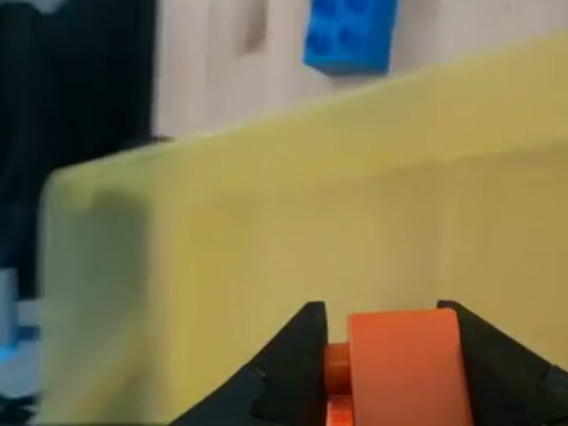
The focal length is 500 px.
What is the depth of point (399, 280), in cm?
19.6
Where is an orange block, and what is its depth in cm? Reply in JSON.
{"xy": [405, 397], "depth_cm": 7.7}
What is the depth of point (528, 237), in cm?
16.9
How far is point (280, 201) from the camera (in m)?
0.235
